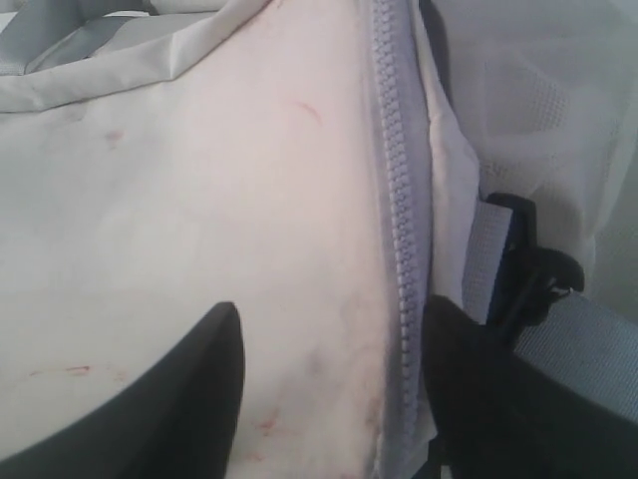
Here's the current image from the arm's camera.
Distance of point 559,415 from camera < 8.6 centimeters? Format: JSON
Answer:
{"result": true}
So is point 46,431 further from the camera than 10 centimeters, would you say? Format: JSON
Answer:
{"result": true}
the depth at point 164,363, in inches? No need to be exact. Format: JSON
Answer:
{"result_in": 4}
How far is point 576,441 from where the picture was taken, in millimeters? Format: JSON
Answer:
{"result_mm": 61}
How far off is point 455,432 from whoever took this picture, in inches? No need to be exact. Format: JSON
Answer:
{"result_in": 4}
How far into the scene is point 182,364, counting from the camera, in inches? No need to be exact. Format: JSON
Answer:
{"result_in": 4}
